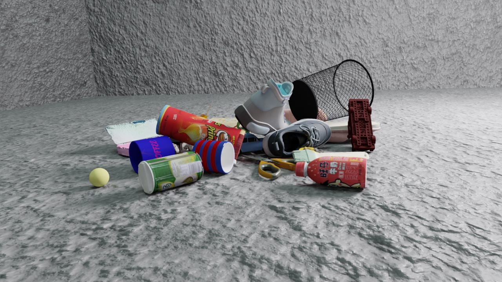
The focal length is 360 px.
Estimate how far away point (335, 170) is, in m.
0.688
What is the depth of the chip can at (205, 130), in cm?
92.2
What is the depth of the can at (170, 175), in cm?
74.8
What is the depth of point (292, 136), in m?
0.922
